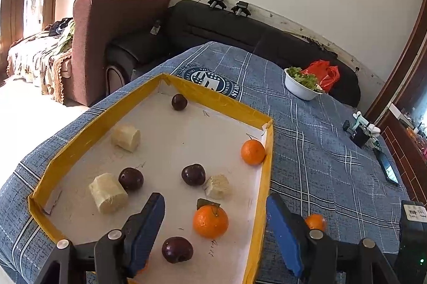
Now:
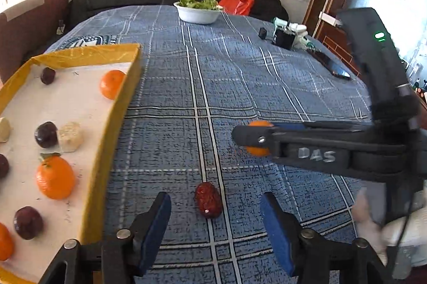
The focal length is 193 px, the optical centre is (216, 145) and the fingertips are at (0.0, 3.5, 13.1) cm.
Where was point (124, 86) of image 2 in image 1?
[268, 165]
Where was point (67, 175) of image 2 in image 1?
[225, 224]
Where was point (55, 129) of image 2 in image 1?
[203, 172]
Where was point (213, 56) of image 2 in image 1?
[314, 145]
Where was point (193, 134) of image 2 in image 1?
[299, 214]
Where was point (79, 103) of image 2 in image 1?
[217, 152]
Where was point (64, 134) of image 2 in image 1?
[217, 185]
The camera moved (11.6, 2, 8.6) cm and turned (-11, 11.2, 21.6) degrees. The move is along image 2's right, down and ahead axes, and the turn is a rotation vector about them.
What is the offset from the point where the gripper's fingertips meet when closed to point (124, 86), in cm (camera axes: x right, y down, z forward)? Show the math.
Same point in image 1: (268, 165)
Lens distortion: too large to triangulate
Estimated depth ≈ 17.6 cm
Right of the camera ≈ -9.4 cm
Down from the camera ≈ -6.0 cm
Offset = (right, down, depth) - fingertips = (-9.4, -6.0, 17.6) - (0.0, 3.5, 13.1) = (-9.4, -9.5, 4.5) cm
Between the fingers? no
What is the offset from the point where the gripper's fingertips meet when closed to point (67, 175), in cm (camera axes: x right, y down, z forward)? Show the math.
Same point in image 1: (225, 224)
Lens distortion: too large to triangulate
Estimated depth ≈ 11.8 cm
Right of the camera ≈ -11.9 cm
Down from the camera ≈ 2.4 cm
Offset = (right, down, depth) - fingertips = (-11.9, 2.4, 11.8) - (0.0, 3.5, 13.1) = (-11.9, -1.1, -1.3) cm
Between the fingers? no
